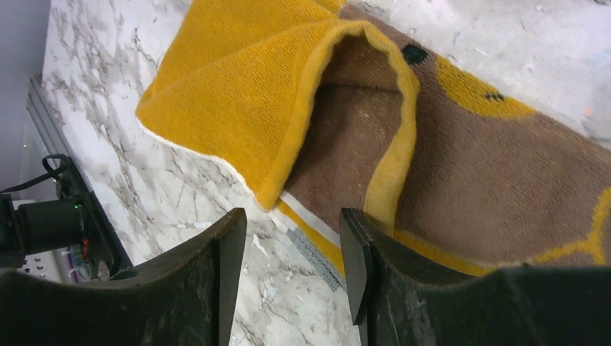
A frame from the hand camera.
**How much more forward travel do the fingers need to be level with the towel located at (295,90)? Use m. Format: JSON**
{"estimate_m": 0.038}

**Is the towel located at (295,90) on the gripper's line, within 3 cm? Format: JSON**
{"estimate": false}

